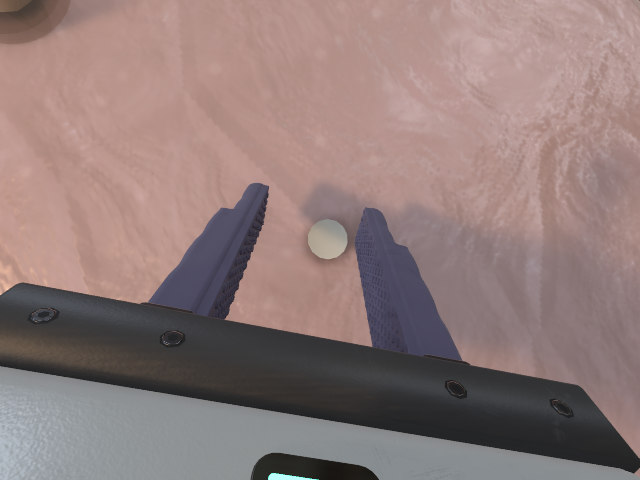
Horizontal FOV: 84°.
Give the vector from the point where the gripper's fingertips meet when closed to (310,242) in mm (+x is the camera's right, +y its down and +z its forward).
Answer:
(-3, 16, 39)

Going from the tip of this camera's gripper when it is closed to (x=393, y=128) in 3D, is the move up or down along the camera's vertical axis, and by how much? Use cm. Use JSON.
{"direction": "up", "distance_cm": 6.9}

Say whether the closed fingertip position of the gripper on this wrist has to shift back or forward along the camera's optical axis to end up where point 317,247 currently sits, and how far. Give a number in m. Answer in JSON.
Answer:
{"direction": "forward", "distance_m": 0.039}

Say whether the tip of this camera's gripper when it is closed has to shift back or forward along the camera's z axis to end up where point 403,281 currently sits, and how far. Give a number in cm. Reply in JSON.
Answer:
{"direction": "back", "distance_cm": 7.5}

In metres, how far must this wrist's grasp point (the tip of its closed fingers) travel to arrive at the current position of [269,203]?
0.05

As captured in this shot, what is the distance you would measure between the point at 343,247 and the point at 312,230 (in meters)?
0.03

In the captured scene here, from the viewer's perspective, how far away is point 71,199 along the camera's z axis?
0.24 metres

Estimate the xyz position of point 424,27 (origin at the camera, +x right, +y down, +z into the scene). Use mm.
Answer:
(80, -163, 274)

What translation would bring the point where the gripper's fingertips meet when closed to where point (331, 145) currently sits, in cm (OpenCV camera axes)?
(1.2, -5.4, 5.2)

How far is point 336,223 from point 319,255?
1.00 inches

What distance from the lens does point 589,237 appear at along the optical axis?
27.4 cm

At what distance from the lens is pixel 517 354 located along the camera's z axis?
0.26 metres

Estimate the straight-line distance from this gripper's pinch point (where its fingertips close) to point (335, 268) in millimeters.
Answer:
57

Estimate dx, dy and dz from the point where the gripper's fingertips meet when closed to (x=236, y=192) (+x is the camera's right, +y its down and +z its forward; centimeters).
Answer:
(-5.4, -1.9, 4.1)

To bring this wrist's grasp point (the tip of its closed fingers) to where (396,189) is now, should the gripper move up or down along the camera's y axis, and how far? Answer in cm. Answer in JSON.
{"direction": "up", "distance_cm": 2.3}

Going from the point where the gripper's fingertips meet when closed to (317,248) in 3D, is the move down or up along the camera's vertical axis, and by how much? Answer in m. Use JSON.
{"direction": "down", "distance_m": 0.020}

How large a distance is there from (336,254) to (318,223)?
0.082 feet

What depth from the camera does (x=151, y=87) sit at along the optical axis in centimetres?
25.0

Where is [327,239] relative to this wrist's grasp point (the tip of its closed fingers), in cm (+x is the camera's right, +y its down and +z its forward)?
(0.9, 1.4, 4.1)

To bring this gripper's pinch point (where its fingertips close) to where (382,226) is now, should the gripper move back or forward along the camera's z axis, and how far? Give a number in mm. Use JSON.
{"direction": "back", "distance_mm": 26}
